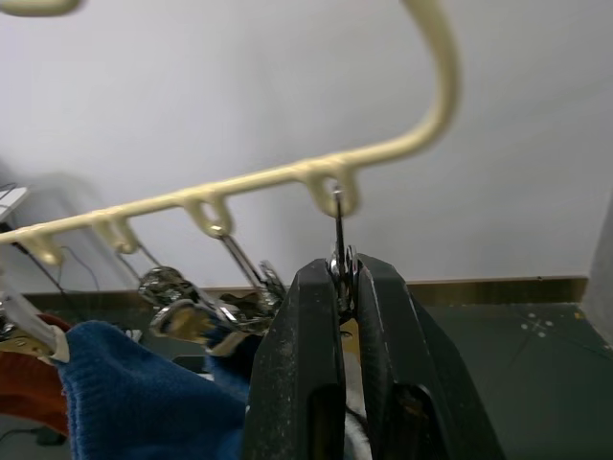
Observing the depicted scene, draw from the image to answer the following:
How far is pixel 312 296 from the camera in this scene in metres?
0.078

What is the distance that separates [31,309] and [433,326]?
0.160 metres

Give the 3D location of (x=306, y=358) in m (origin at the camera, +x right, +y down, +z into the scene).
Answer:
(0.000, 0.022, 0.063)

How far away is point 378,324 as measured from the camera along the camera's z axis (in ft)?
0.236

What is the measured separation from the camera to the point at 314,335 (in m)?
0.068

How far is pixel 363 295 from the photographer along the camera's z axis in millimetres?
85

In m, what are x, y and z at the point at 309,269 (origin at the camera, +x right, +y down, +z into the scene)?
(0.001, 0.010, 0.089)

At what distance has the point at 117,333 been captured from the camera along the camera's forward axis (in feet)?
0.514

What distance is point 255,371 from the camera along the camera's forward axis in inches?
2.65

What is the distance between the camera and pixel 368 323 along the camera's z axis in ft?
0.255

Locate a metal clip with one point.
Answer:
(340, 231)

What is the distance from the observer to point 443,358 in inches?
2.57

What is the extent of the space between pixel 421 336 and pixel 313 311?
0.021 m
